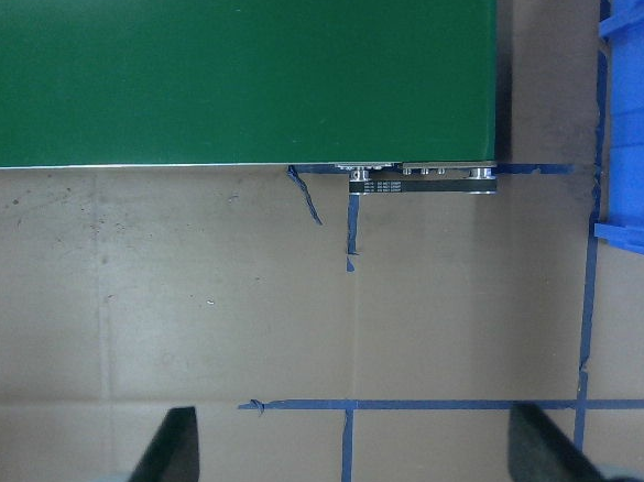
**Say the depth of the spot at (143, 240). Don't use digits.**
Twenty inches.

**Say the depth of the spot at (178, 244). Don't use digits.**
Twenty inches.

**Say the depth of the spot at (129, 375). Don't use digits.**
Twenty inches.

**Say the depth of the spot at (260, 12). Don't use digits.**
Sixteen inches.

